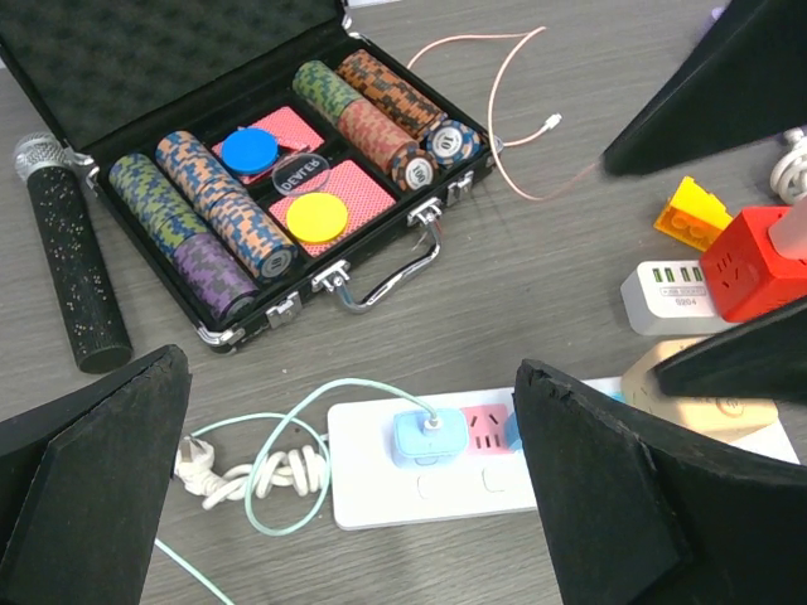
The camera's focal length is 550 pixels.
end effector lateral offset to the pale blue plug at (428, 448):
40 mm to the right.
the white power strip at (387, 497) offset from gripper (L/R):
19 mm to the right.
jaw tips to the pale blue plug at (428, 448) forward along the tool axis:
54 mm.
